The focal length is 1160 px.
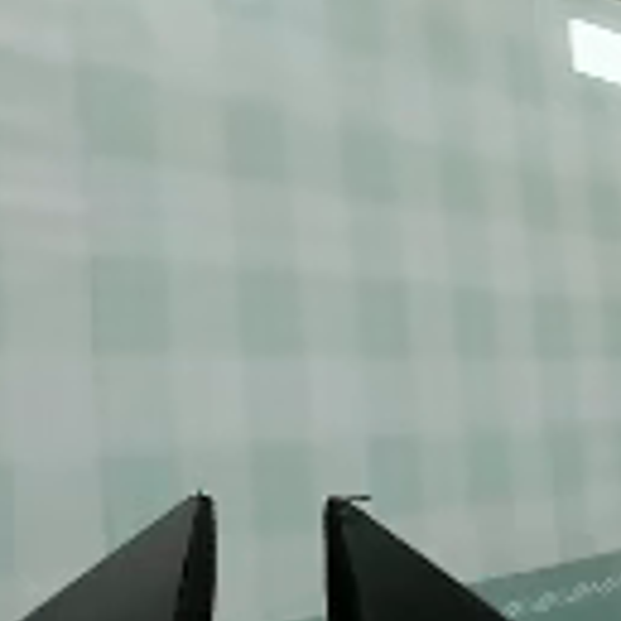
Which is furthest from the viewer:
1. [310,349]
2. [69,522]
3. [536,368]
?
[536,368]

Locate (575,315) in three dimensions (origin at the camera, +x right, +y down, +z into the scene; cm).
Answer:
(15.7, 0.3, 68.9)

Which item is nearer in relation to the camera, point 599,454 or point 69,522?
point 69,522

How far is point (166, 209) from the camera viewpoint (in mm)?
474

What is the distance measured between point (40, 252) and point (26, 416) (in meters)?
0.061

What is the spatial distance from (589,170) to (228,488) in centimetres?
36.5

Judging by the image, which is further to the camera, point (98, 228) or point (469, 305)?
point (469, 305)

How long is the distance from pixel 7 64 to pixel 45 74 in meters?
0.016

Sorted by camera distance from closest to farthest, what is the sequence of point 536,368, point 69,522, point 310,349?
point 69,522, point 310,349, point 536,368

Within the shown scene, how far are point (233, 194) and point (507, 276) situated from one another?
0.203 metres

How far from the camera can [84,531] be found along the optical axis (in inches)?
16.56

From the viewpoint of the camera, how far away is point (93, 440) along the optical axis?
0.430 m

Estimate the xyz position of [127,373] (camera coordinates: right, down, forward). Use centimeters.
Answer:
(-7.1, 2.4, 44.6)

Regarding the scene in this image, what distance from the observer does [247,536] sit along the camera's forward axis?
47.7 cm

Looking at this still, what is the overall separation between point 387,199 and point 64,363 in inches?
8.37

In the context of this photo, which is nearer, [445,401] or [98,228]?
[98,228]

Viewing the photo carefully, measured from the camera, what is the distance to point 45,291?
42.6cm

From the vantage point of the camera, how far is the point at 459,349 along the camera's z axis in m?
0.601

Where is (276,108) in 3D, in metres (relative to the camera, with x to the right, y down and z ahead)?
(-0.015, -0.092, 0.531)

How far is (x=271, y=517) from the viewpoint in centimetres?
48.9

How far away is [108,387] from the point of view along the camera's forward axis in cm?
43.9

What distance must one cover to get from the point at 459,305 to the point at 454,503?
0.339 ft

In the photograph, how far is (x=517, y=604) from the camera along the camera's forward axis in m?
0.603
